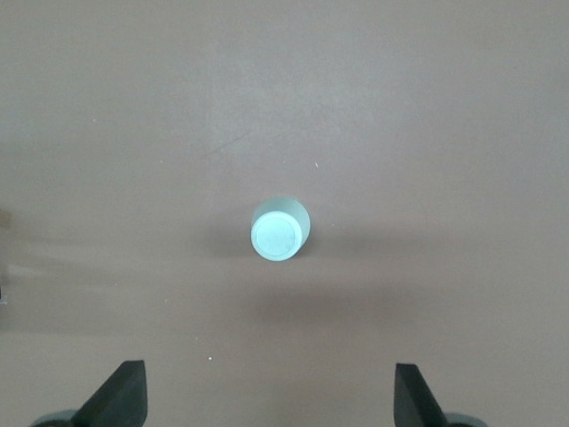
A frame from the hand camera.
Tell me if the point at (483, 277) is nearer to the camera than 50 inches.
yes

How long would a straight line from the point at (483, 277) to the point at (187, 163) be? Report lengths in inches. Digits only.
16.3

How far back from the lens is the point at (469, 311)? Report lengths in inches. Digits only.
21.7

